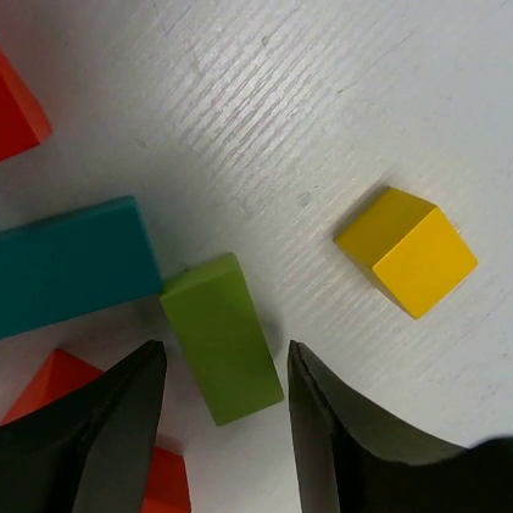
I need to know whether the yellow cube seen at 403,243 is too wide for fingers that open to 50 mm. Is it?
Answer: No.
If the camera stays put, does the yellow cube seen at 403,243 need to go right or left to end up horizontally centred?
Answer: left
